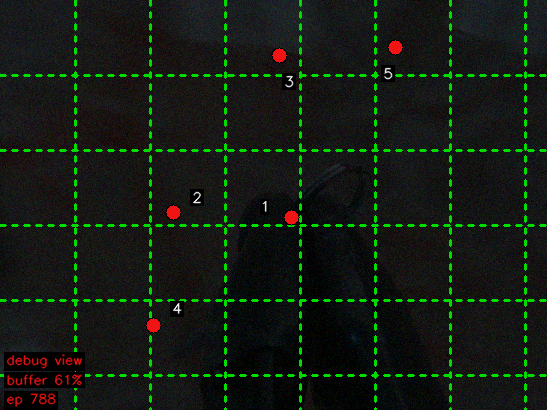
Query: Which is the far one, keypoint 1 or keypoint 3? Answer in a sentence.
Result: Keypoint 3 sits farther back.
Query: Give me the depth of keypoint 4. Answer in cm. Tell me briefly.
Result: Estimated at 36.9 cm.
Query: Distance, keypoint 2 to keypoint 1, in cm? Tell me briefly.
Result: ~25.6 cm
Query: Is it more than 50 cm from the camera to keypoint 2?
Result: Nope.
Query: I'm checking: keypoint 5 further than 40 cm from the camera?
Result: Nope.
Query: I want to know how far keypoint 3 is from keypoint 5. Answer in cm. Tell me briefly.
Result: Straight line: 10.2 cm.
